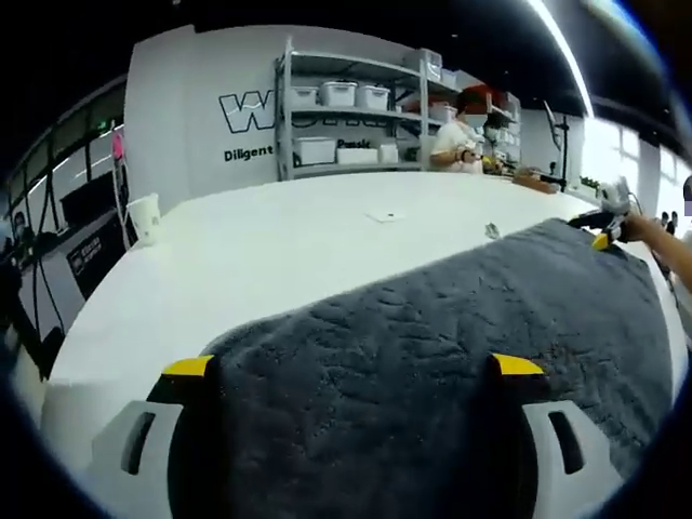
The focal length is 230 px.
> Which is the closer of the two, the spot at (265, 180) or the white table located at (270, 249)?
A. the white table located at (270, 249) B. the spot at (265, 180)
A
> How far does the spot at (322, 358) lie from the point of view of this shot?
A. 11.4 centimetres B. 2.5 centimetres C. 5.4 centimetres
A
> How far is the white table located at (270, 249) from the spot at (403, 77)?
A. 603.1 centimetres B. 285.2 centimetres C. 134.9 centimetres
B
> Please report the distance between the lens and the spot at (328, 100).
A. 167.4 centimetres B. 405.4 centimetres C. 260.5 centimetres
A
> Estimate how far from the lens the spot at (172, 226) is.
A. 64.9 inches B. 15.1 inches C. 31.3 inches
B
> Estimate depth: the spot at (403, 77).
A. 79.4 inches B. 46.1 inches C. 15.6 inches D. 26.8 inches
A
